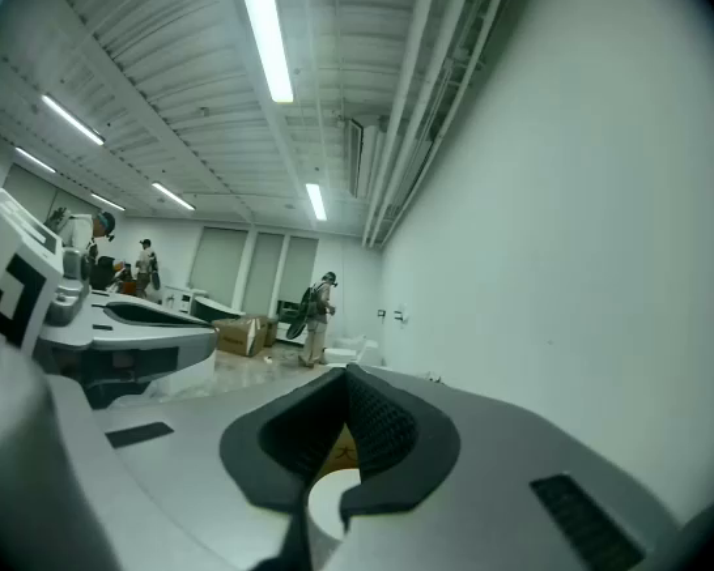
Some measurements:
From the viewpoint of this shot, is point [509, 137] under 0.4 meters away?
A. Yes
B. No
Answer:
B
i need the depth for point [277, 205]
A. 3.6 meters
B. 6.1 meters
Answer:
A
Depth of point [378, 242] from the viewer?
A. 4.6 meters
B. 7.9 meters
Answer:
A
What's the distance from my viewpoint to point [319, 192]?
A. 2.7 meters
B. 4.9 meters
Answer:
A
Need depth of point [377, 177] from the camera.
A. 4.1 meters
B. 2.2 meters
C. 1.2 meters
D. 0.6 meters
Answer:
B
